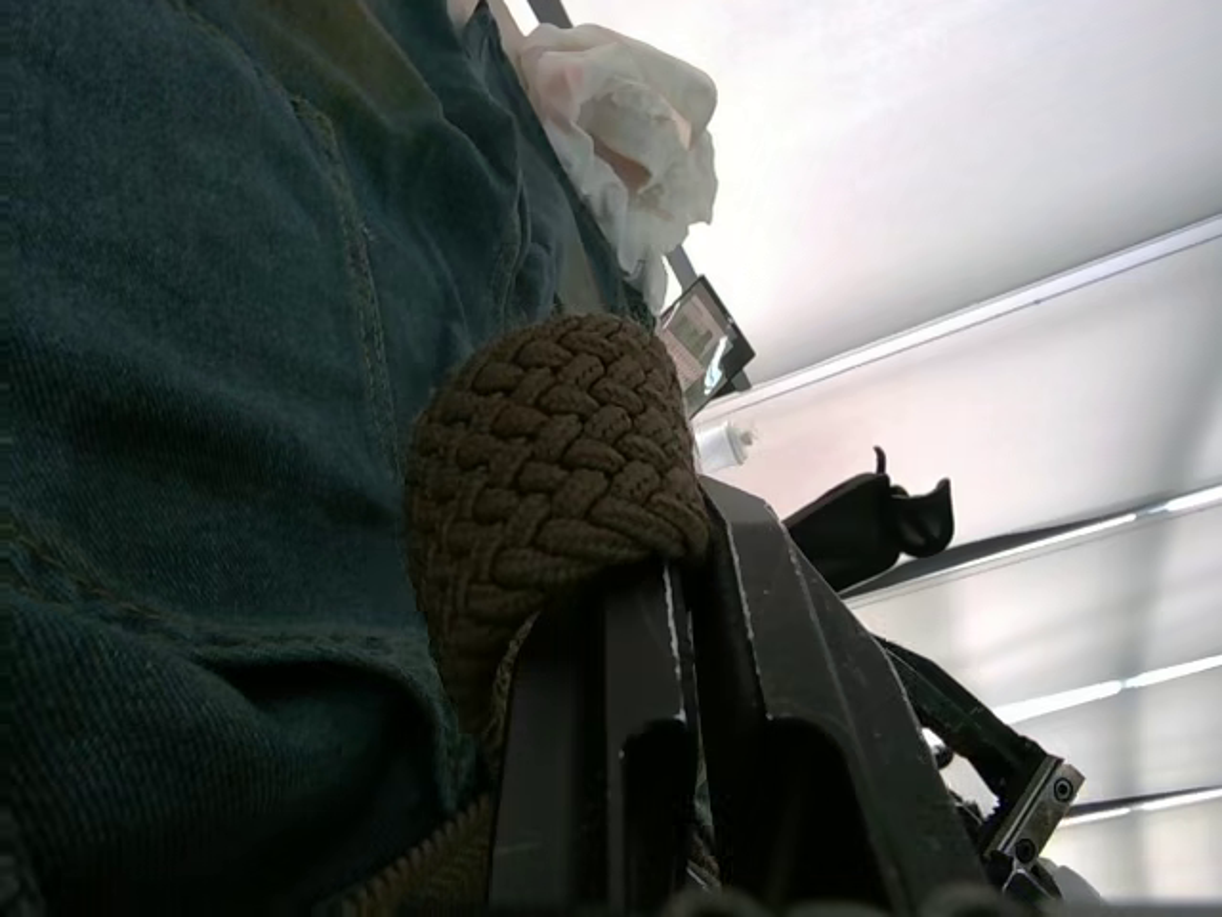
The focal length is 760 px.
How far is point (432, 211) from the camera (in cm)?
28.0
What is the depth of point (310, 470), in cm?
15.6
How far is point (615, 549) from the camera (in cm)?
7.1
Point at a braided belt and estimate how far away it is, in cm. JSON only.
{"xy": [556, 480], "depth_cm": 7.4}
